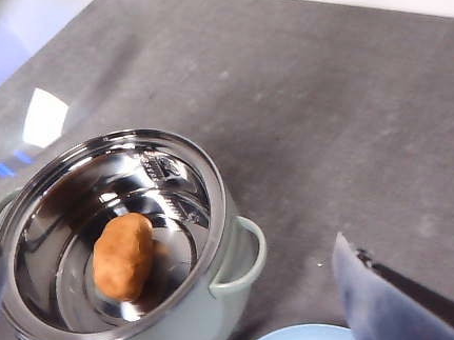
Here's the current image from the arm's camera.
**I'm aiming for the orange-brown potato: left or right from here?**
left

**Seen from my wrist camera, is the orange-brown potato above or below my line, and how far?**
17.7 cm down

**In the approach direction, what's the distance between the fingertips and the orange-brown potato?**
around 28.0 cm

